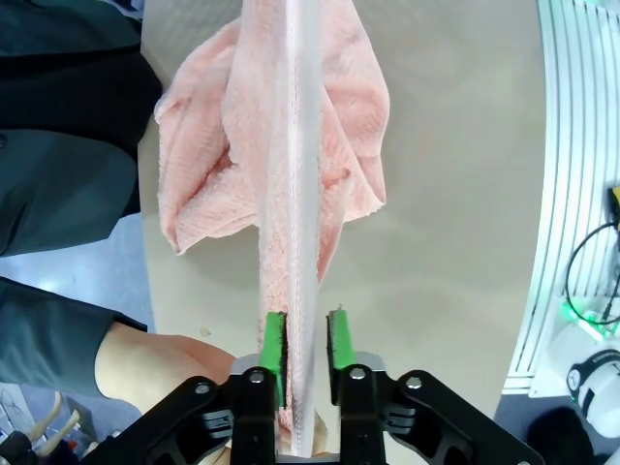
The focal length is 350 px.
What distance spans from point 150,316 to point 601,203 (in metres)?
1.887

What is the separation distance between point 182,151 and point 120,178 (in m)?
0.123

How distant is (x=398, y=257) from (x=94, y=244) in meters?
1.767

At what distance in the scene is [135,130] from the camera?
0.470 metres

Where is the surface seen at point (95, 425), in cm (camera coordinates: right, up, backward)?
(-164.0, -144.1, -208.0)

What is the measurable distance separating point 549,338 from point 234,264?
24.88 inches

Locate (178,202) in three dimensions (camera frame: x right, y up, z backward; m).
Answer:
(-0.183, 0.050, -0.473)

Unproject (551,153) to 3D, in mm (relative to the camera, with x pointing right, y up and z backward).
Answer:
(436, 152, -512)

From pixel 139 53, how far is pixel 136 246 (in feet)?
4.390

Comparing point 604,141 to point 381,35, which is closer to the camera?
point 381,35

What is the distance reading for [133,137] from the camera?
0.474m

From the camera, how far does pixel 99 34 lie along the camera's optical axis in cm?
37.2

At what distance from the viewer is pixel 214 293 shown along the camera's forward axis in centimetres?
53.0

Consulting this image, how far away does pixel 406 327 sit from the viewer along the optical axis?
0.483 metres

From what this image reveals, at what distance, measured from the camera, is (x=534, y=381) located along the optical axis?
0.603 metres

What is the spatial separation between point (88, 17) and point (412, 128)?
0.478m

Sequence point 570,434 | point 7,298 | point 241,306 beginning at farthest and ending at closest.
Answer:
point 570,434 > point 241,306 > point 7,298

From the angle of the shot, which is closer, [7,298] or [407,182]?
[7,298]

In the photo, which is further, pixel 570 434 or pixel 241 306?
pixel 570 434

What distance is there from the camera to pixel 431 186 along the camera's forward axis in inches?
16.98

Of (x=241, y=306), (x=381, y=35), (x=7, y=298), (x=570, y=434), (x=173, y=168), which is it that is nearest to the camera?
(x=7, y=298)

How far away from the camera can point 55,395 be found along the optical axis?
204.5cm

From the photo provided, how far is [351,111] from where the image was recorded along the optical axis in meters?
0.418
